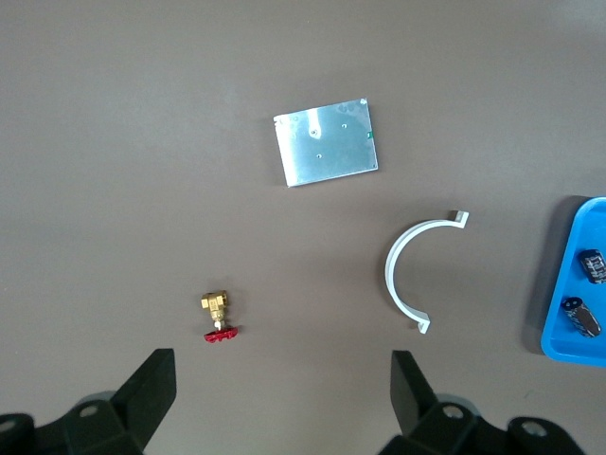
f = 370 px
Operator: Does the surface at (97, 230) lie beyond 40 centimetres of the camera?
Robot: Yep.
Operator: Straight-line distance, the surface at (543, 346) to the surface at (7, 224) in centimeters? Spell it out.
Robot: Eighty-six centimetres.
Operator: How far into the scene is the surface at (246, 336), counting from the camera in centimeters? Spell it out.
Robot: Sixty centimetres.
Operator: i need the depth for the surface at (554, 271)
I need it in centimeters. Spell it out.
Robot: Fifty-eight centimetres.
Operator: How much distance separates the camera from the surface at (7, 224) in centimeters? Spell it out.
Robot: Fifty-seven centimetres.
